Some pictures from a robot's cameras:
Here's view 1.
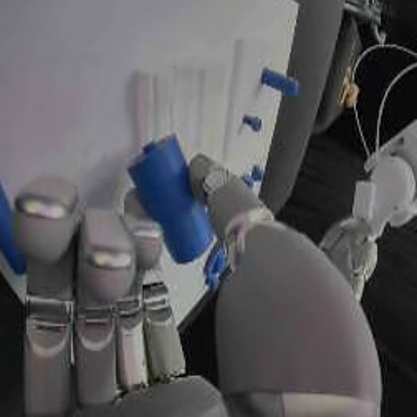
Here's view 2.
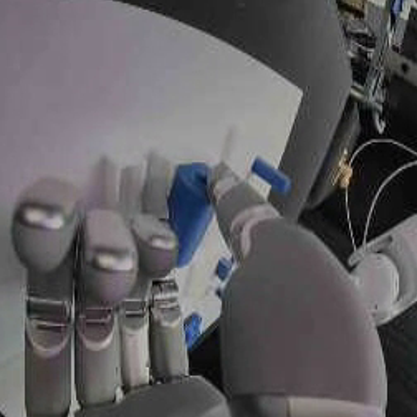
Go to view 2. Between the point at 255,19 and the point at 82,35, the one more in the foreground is the point at 82,35.
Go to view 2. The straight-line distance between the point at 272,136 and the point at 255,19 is twelve centimetres.
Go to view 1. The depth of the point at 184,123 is eighteen centimetres.
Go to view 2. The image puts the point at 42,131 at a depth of eight centimetres.
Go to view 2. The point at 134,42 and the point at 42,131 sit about six centimetres from each other.
